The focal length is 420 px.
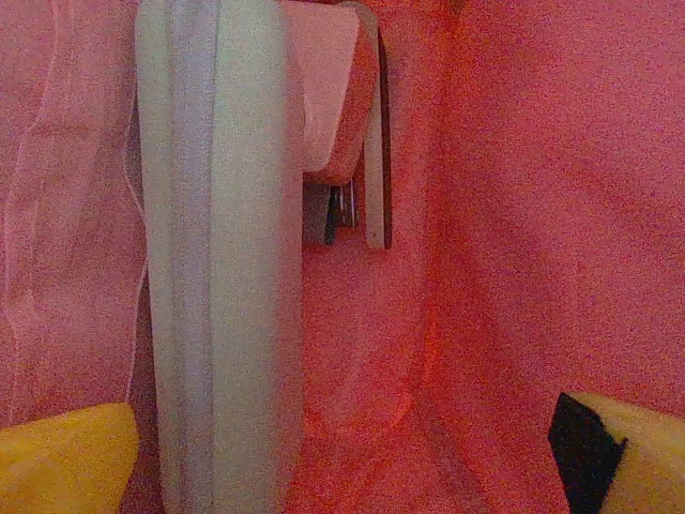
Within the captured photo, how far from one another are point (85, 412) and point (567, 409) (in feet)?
0.324

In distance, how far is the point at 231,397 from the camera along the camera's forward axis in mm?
99

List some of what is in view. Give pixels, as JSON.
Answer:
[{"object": "mint-green pencil case", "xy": [214, 268]}, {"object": "backpack", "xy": [514, 214]}]

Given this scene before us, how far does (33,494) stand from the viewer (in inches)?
2.56

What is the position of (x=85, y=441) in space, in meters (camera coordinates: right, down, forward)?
(-0.047, 0.034, 0.077)

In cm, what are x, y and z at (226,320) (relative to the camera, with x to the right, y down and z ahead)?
(-2.5, 1.4, 9.5)

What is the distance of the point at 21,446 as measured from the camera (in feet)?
0.235

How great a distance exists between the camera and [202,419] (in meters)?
0.101

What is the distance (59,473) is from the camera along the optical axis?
0.231 feet

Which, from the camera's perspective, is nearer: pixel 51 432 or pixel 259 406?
pixel 51 432

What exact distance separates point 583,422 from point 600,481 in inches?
0.40

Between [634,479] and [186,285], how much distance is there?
9.2 centimetres

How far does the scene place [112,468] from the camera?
8.6cm

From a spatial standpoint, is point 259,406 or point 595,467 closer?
point 595,467

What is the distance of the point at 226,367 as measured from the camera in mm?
97

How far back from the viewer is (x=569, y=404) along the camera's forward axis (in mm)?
86
